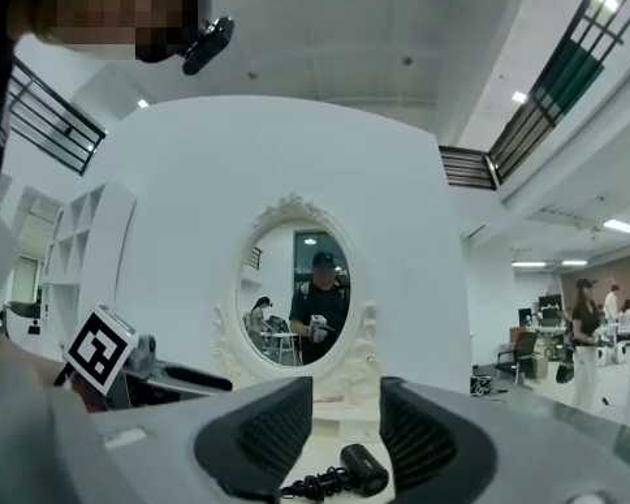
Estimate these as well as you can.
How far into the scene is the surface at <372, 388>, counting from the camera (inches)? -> Depth: 20.9 inches.
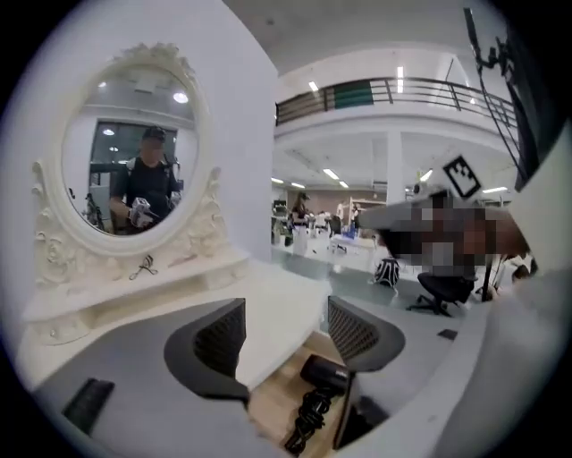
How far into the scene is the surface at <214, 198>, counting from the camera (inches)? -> Depth: 18.7 inches.
